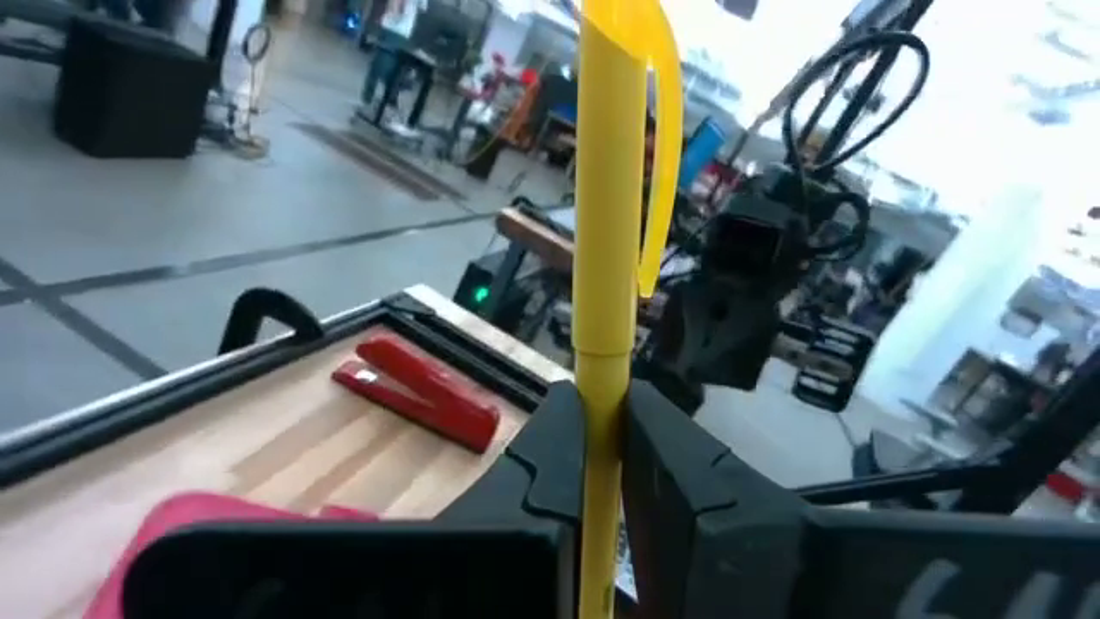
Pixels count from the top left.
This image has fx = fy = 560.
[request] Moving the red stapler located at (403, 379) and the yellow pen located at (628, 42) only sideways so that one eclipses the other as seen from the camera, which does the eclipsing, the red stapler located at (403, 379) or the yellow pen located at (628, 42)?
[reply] the yellow pen
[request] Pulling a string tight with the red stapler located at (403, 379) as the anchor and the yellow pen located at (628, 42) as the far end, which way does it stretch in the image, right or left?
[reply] right
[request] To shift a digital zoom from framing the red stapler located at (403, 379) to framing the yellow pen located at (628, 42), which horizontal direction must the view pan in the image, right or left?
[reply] right
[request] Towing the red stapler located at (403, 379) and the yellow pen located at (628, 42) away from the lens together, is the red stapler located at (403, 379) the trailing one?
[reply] no
